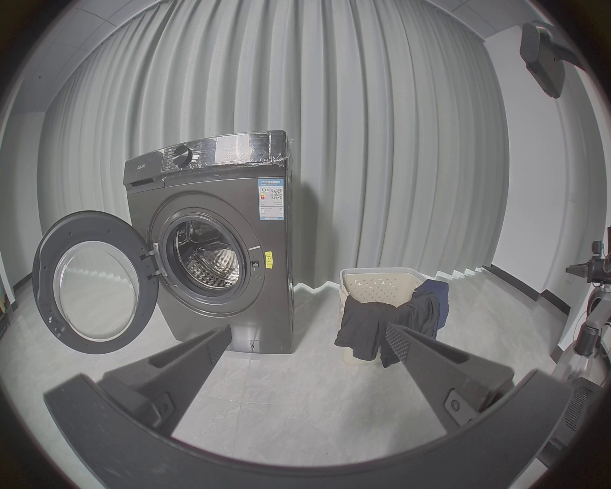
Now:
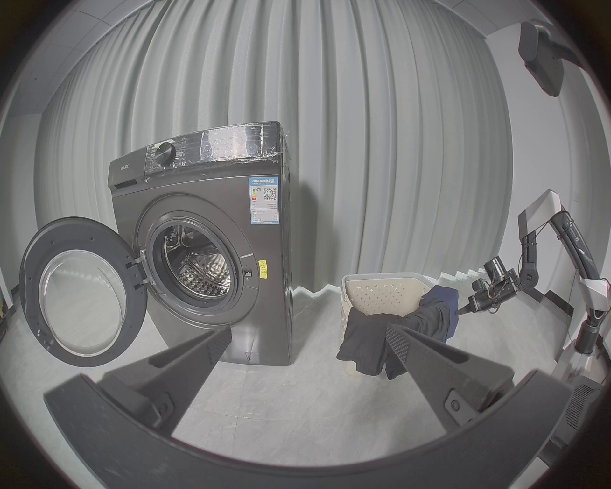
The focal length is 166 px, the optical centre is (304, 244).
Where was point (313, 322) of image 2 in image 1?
[313, 315]
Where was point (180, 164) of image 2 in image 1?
[196, 166]
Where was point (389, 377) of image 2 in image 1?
[385, 365]
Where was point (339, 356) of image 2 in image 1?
[336, 342]
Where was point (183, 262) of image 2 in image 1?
[191, 257]
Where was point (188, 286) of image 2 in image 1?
[197, 278]
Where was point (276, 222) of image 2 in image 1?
[281, 218]
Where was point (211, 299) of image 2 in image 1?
[219, 289]
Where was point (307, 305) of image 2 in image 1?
[307, 300]
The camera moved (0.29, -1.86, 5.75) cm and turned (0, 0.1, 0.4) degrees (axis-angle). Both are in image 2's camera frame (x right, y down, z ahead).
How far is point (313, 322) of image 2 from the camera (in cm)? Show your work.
Same point in image 1: (313, 315)
Lens distortion: small
With the camera's turn undone = (313, 315) rotated by (0, -0.1, -0.4) degrees = (313, 315)
Disparity in y = 315 - 322 = -7 px, too small to triangulate
Estimated depth ≈ 86.5 cm
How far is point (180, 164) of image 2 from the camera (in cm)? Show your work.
Same point in image 1: (196, 166)
Lens distortion: too large to triangulate
Estimated depth ≈ 32.3 cm
